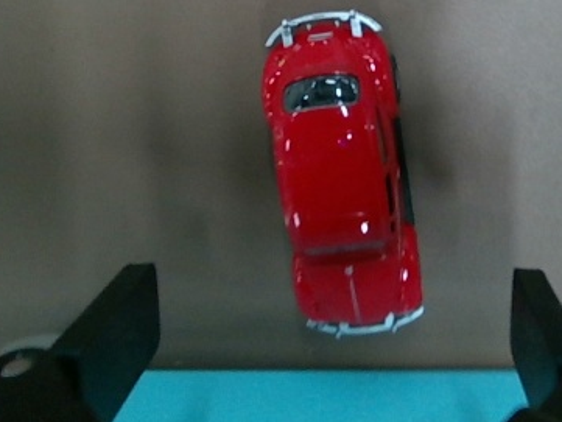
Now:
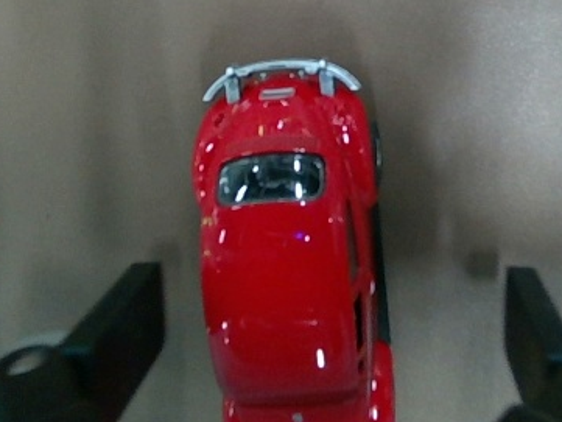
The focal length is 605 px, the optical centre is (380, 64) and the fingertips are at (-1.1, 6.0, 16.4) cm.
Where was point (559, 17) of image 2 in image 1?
out of view
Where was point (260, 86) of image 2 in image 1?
[307, 32]
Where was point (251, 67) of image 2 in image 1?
[300, 19]
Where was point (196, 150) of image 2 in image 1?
[263, 83]
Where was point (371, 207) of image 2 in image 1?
[394, 118]
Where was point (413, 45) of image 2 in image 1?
out of view
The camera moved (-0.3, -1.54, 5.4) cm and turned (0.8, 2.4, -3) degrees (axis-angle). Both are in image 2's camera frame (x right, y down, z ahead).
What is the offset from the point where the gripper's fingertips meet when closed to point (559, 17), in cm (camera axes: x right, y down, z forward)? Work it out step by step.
In image 1: out of view, so can't triangulate
Estimated depth: about 16.1 cm
Right of the camera = (x - centre x) * depth / focal length = (559 - 380) * 16.1 / 605 = 4.8 cm
Down from the camera = (y - centre y) * depth / focal length = (17 - 64) * 16.1 / 605 = -1.3 cm
From the fingertips = (right, down, depth) - fingertips = (4.8, -1.3, 16.1) - (-1.1, 6.0, 16.4) = (5.9, -7.3, -0.3) cm
Would closing now pinch that exact spot? no
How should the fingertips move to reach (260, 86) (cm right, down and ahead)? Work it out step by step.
In image 1: (307, 32)
Lens distortion: small
Without the rotation = (307, 32) rotated by (-0.8, -2.4, 3) degrees = (283, 36)
Shift in y = 36 - 86 = -50 px
Pixels from centre = 36 - 64 = -28 px
Depth = (focal length * move down - pixels from centre * move ahead) / shift = (605 * (-1.54) - (-28) * 5.4) / (-50) = (-931.7 - (-151.2)) / (-50) = -780.5 / (-50) = 15.6 cm
Right of the camera = (x - centre x) * depth / focal length = (260 - 380) * 15.6 / 605 = -3.1 cm
Down from the camera = (y - centre y) * depth / focal length = (86 - 64) * 15.6 / 605 = 0.6 cm
From the fingertips = (right, down, depth) - fingertips = (-3.1, 0.6, 15.6) - (-1.1, 6.0, 16.4) = (-2.0, -5.4, -0.8) cm
Would closing now pinch that exact spot? no
